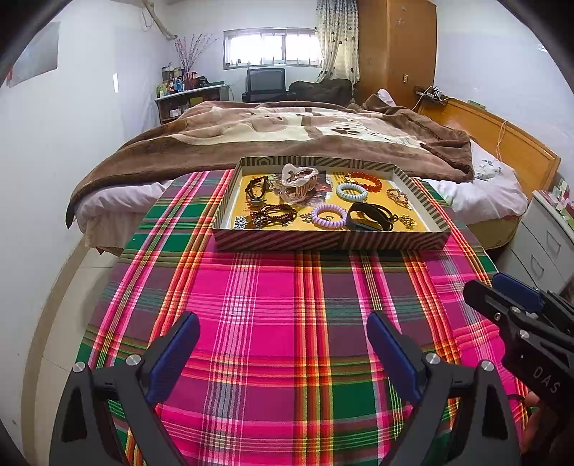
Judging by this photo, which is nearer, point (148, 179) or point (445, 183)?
point (148, 179)

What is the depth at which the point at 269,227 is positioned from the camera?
0.972 ft

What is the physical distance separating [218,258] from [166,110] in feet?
8.130

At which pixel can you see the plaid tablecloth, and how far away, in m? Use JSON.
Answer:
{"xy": [280, 298], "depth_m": 0.220}

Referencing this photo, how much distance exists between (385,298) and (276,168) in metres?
0.321

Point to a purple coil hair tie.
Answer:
(327, 215)

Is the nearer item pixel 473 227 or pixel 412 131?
pixel 473 227

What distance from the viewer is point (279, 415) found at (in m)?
0.138

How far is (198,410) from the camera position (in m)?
0.135

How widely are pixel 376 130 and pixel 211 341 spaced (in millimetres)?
1254

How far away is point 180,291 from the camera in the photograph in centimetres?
22.2

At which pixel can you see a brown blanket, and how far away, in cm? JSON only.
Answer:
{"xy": [280, 136], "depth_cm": 74.8}

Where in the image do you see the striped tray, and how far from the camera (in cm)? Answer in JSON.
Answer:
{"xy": [323, 244], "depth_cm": 25.8}

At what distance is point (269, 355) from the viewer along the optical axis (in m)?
0.177

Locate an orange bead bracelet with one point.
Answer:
(363, 180)

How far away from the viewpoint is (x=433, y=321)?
0.631ft

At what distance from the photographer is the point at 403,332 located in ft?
0.616

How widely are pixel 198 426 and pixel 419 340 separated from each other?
0.218m

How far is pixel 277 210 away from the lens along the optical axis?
0.324 m

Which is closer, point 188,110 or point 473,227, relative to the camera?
point 473,227

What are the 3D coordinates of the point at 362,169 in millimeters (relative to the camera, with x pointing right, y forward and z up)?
(161, 420, 171)

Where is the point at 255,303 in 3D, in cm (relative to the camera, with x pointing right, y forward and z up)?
(-3.0, 21.5, -5.2)

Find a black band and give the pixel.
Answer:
[371, 216]
